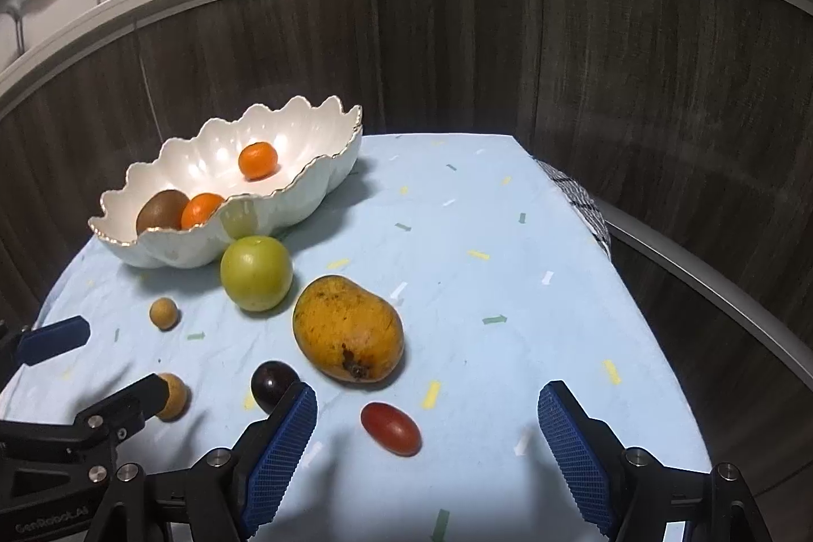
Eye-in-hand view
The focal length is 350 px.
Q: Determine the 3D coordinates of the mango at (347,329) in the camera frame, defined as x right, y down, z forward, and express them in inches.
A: -1.4, 0.7, 6.0
